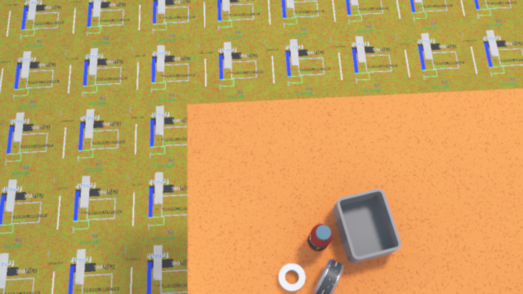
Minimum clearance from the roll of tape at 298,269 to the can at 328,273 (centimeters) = 2.5 cm
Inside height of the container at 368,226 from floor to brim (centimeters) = 6.6 cm
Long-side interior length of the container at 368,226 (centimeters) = 12.5 cm
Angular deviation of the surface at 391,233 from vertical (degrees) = 2 degrees
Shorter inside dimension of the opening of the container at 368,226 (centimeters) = 9.6 cm
